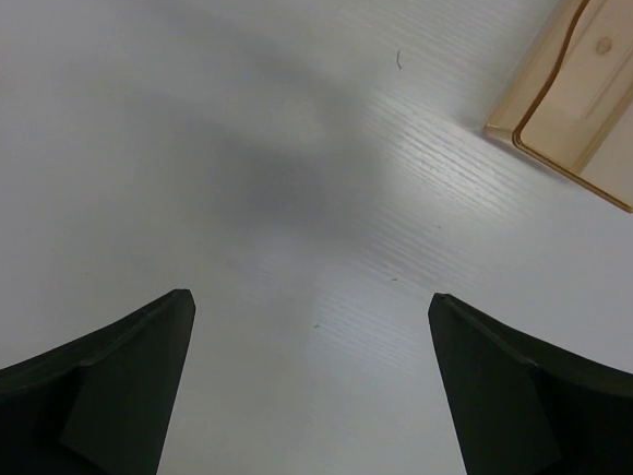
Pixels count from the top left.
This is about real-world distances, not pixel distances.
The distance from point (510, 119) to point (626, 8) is 0.09 metres.
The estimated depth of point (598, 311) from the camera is 0.30 metres.
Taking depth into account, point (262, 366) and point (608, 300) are 0.26 metres apart.
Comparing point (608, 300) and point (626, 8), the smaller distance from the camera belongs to point (626, 8).
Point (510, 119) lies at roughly 0.26 metres from the camera.
